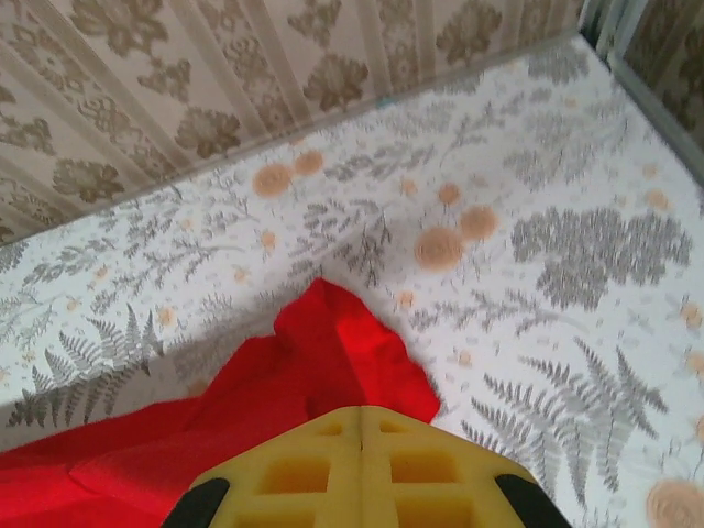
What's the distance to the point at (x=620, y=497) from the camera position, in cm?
Maybe 27.2 centimeters.
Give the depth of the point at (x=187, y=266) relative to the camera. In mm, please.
The depth is 409 millimeters.
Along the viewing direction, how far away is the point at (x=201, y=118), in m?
Approximately 0.425 meters.
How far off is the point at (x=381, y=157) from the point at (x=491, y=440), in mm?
Close to 263 millimeters.
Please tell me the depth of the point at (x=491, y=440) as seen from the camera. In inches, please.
Approximately 11.8 inches.
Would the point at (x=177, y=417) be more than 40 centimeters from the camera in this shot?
No.
